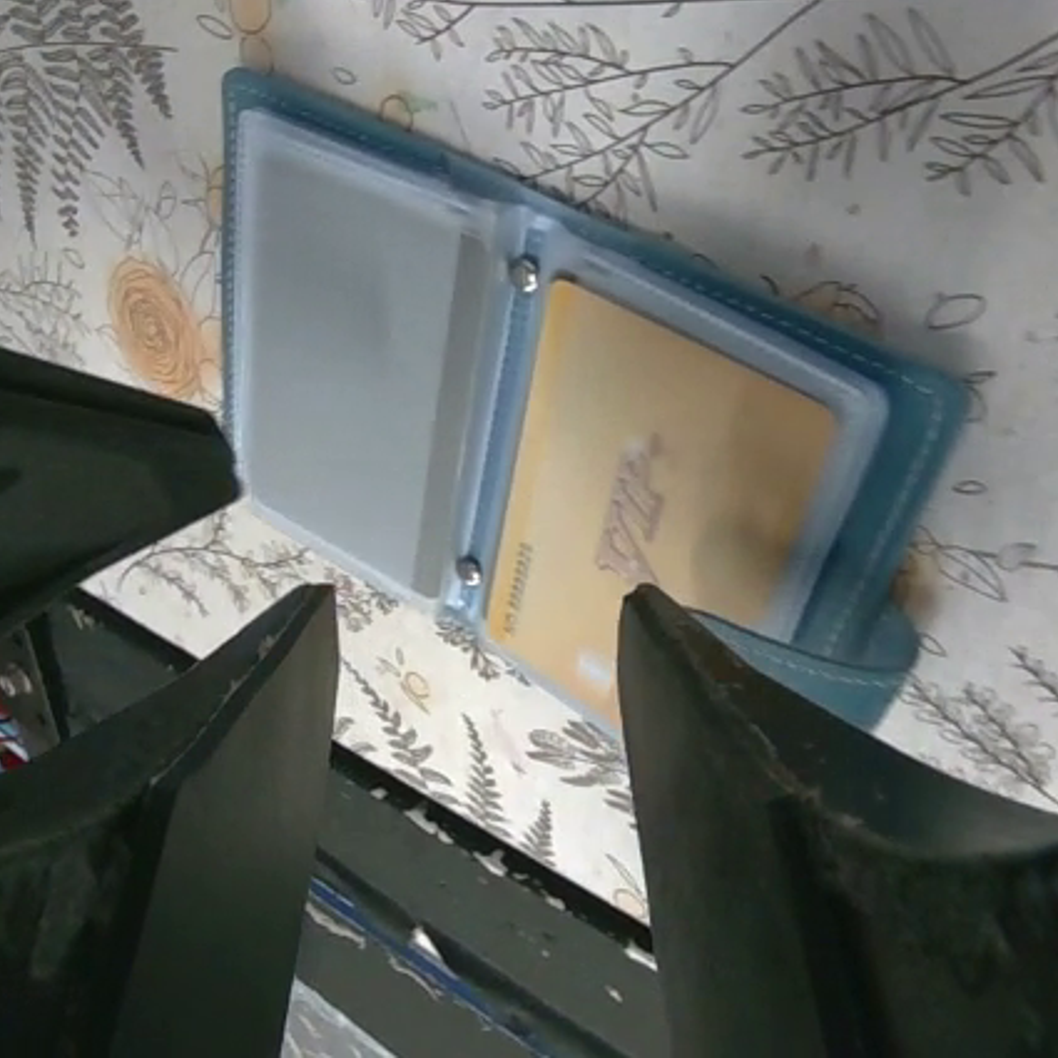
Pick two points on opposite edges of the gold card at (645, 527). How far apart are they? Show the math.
True size ≈ 5.3 cm
Endpoints: (517, 465), (774, 590)
Apparent size = sqrt((774 - 517)^2 + (590 - 465)^2) = 286 px
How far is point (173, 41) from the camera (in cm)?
23.7
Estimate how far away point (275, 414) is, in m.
0.24
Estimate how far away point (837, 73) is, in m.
0.15
